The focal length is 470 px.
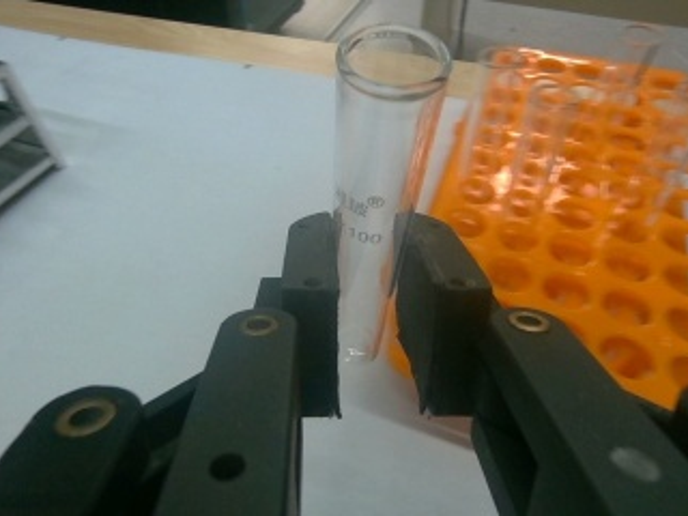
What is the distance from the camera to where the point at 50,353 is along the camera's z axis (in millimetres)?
221

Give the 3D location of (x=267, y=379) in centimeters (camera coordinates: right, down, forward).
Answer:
(-1.0, 1.6, 6.1)

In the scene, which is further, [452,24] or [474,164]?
[452,24]

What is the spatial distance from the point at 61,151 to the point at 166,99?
0.290 feet

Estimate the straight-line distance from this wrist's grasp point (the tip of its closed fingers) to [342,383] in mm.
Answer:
111

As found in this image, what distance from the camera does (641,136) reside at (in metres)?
0.249

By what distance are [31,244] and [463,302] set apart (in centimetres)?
27.9

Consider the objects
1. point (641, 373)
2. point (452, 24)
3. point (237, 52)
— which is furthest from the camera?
point (452, 24)

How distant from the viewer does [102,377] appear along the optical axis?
0.699 ft

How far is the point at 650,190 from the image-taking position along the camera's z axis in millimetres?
222

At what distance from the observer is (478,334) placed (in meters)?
0.078

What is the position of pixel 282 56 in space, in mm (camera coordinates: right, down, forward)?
(-60, -196, 453)

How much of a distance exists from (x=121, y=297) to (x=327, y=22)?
2.120 meters

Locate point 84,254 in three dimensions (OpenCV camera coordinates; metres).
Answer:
(-0.148, -0.002, 0.262)

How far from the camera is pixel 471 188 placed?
0.227m

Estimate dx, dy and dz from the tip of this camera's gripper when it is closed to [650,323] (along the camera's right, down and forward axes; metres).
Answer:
(0.108, 0.018, 0.064)

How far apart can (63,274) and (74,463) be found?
0.239m

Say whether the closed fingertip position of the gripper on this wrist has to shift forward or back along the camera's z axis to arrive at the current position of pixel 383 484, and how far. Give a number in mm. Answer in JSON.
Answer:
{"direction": "forward", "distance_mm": 71}

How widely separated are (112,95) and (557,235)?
349mm

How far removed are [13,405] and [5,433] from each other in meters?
0.013

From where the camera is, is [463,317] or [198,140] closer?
[463,317]

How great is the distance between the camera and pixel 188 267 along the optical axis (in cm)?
25.5

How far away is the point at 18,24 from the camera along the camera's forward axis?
1.641 ft

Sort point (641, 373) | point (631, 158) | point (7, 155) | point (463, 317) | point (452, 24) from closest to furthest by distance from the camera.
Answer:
1. point (463, 317)
2. point (641, 373)
3. point (631, 158)
4. point (7, 155)
5. point (452, 24)

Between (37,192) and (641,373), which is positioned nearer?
(641,373)

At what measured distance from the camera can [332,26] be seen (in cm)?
203.9

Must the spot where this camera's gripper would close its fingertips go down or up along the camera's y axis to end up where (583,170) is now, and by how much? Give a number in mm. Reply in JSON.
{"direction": "up", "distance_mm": 49}
